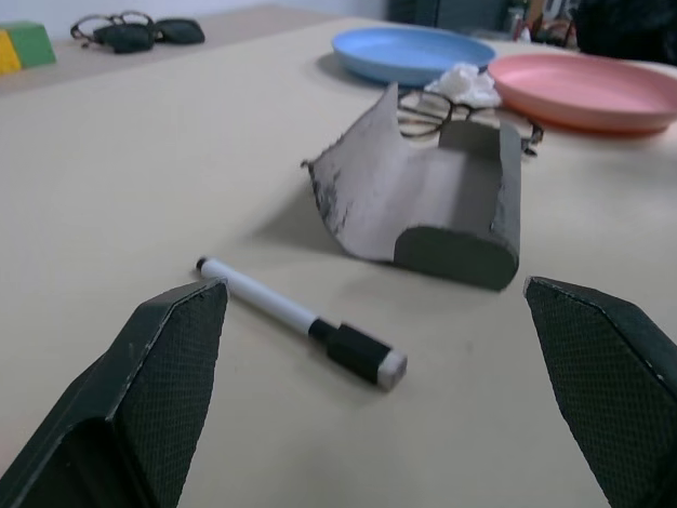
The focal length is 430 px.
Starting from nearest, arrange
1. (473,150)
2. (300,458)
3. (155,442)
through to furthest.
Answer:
1. (155,442)
2. (300,458)
3. (473,150)

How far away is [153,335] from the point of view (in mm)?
67

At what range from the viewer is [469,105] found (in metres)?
0.39

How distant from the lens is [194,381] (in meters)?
0.08

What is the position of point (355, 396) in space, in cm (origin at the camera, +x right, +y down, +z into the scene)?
(0.6, 5.2, 15.4)

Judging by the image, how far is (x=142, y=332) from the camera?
6.8cm

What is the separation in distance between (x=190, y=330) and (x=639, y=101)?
0.52 m

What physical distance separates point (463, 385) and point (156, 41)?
629 mm

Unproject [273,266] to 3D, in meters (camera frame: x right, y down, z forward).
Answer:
(-0.032, 0.006, 0.209)

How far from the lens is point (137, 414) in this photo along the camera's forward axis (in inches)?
2.37

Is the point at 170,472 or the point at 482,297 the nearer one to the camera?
the point at 170,472

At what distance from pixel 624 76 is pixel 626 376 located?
53.3 centimetres

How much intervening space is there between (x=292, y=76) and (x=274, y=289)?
34.6cm

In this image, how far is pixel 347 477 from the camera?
0.13 m

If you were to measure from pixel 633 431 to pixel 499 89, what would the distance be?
395mm

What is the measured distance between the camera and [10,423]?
0.464ft

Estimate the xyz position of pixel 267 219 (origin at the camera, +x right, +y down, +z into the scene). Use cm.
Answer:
(-4.0, -1.9, 24.1)

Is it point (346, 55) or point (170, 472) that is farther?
point (346, 55)

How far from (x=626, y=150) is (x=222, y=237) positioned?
12.74 inches

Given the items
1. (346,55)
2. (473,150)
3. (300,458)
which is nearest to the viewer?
(300,458)

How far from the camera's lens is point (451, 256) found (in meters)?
0.20

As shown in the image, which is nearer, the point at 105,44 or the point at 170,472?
the point at 170,472

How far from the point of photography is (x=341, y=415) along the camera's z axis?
14.7 centimetres
